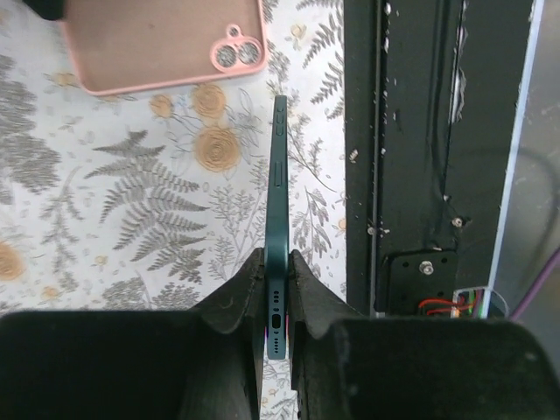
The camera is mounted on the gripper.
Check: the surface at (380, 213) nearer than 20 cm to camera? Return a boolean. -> false
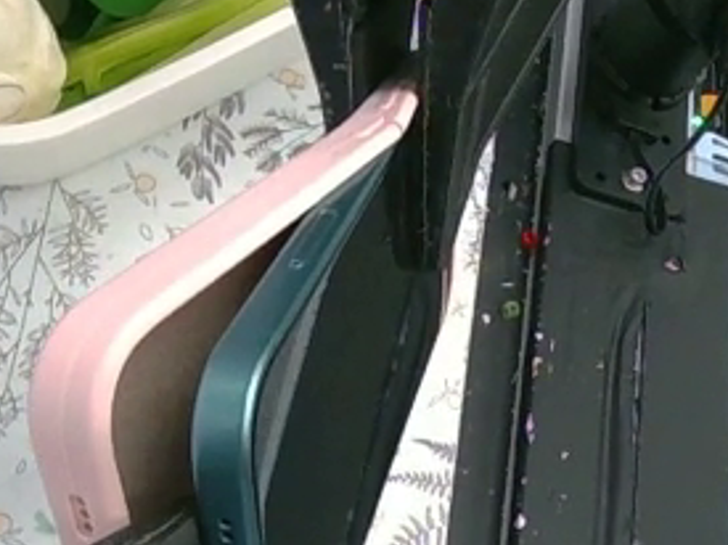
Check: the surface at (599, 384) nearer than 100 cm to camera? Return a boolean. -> true
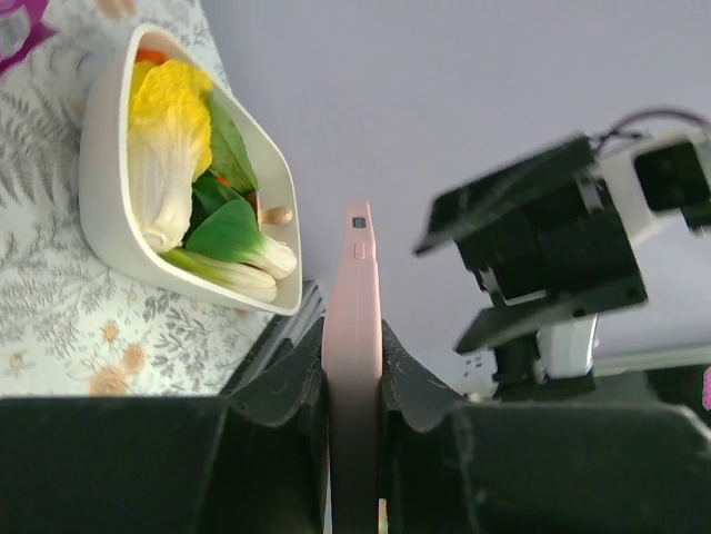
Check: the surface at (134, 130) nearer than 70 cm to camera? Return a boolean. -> true
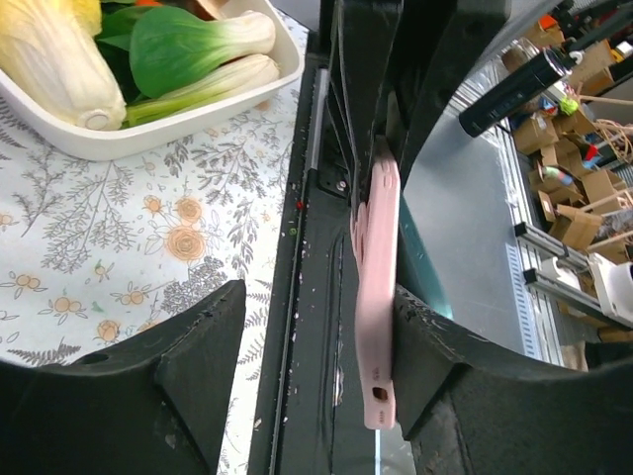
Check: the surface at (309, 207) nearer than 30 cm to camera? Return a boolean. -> false
